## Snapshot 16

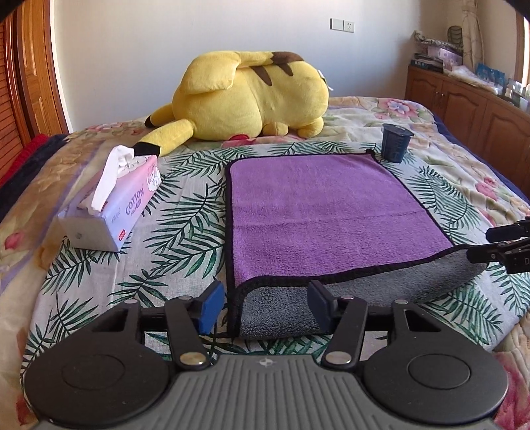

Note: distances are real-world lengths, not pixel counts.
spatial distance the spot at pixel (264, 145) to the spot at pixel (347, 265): 31.6 cm
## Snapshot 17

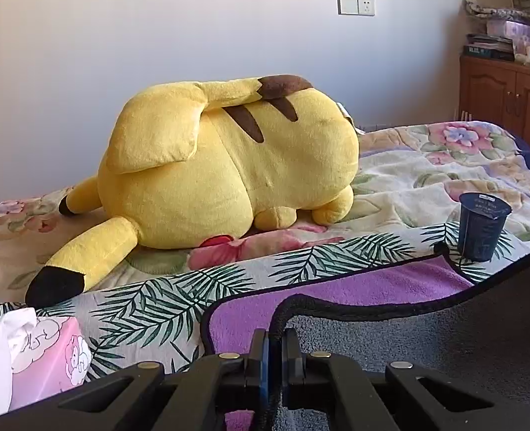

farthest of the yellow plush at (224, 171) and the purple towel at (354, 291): the yellow plush
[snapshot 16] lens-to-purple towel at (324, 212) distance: 30.1 cm
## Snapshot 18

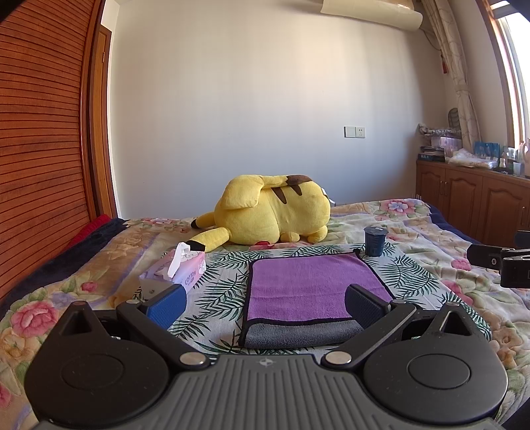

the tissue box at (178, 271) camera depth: 46.1 cm
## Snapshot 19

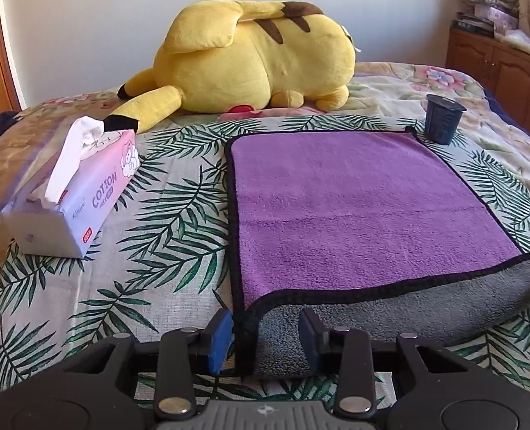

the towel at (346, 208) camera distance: 27.2 cm
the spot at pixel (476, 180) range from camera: 33.4 cm
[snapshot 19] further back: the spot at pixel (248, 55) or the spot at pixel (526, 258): the spot at pixel (248, 55)
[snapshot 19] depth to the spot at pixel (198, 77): 46.2 cm
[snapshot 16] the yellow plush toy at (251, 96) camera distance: 49.8 cm
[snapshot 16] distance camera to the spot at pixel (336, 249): 25.4 cm
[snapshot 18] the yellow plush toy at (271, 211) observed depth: 77.1 cm
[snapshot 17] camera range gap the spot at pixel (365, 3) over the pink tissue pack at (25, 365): 116.1 cm
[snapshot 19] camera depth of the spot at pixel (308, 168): 32.7 cm
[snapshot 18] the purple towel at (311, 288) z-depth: 47.7 cm
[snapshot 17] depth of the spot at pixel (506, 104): 132.7 cm
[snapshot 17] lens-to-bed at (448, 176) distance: 66.9 cm
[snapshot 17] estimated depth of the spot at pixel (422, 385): 7.6 cm
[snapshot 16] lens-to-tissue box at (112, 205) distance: 23.4 cm
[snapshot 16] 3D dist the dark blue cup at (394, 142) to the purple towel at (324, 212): 24.8 cm
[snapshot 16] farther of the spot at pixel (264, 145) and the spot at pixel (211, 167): the spot at pixel (264, 145)
